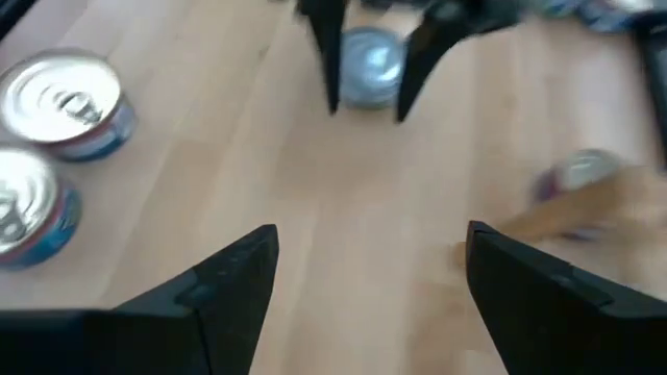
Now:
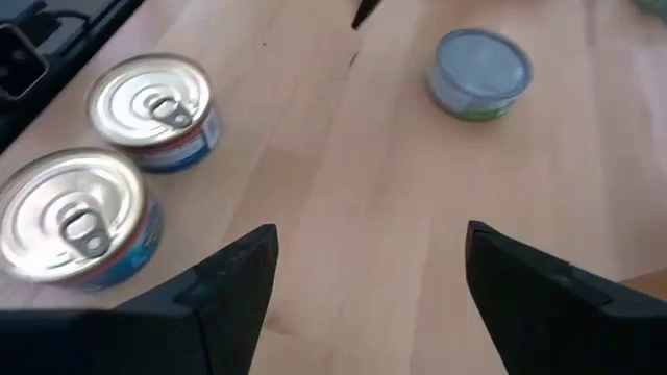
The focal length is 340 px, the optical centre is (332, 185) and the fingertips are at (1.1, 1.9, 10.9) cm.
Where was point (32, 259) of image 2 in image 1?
out of view
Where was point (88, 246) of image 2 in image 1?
[4, 232]
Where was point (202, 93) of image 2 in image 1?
[112, 89]
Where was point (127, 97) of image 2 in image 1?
[36, 92]
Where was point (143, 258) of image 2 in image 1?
[62, 241]
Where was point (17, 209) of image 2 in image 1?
out of view
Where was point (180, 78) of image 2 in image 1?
[89, 75]
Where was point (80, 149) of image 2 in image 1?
out of view
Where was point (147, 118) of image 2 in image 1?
[57, 113]
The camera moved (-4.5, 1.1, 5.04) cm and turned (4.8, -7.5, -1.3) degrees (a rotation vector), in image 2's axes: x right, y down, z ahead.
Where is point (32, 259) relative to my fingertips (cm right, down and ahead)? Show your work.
Same point in image 1: out of view, so can't triangulate
Estimated depth ≈ 18.2 cm
Right of the camera = (x − centre x) × depth ÷ focal length = (32 − 332) × 18.2 ÷ 340 = -16.1 cm
Down from the camera = (y − centre y) × depth ÷ focal length = (259 − 185) × 18.2 ÷ 340 = 4.0 cm
From the fingertips = (right, down, depth) − fingertips = (-16.1, 4.0, 18.2) − (1.1, 1.9, 10.9) = (-17.2, 2.1, 7.3) cm
Between the fingers? no
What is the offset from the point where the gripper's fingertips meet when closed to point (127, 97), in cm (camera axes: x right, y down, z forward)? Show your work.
Same point in image 1: (36, 92)
Lens distortion: small
Without the rotation = (36, 92) rotated by (-4.8, 7.5, 1.3) degrees = (113, 124)
Disparity in y = 124 − 97 = 27 px
Pixels from centre = 124 − 185 = -61 px
Depth = (focal length × move down − pixels from centre × move ahead) ÷ disparity = (340 × 1.1 − (-61) × 5.04) ÷ 27 = (374 − (-307.44)) ÷ 27 = 681.44 ÷ 27 = 25.2 cm
Right of the camera = (x − centre x) × depth ÷ focal length = (127 − 332) × 25.2 ÷ 340 = -15.2 cm
Down from the camera = (y − centre y) × depth ÷ focal length = (97 − 185) × 25.2 ÷ 340 = -6.5 cm
From the fingertips = (right, down, depth) − fingertips = (-15.2, -6.5, 25.2) − (1.1, 1.9, 10.9) = (-16.3, -8.4, 14.3) cm
Between the fingers? no
